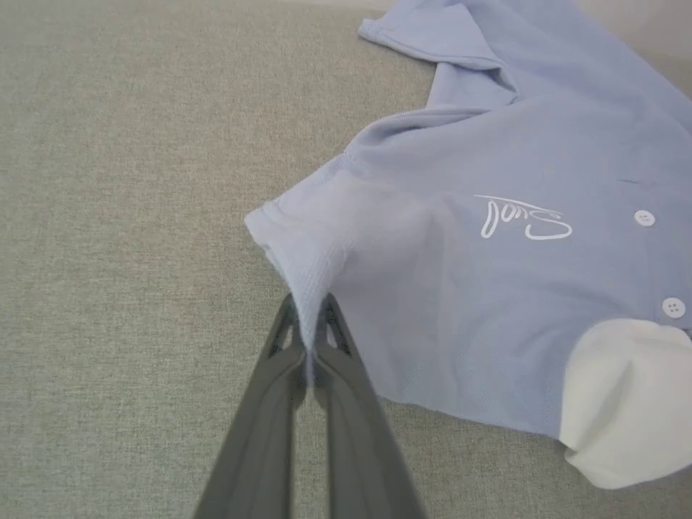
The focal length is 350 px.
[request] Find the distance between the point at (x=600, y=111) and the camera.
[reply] 271 mm.
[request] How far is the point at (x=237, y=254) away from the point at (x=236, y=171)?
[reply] 56 mm.
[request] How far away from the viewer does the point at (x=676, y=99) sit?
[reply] 281 mm.
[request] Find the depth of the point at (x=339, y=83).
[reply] 261 mm.
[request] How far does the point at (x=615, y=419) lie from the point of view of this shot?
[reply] 159 mm.
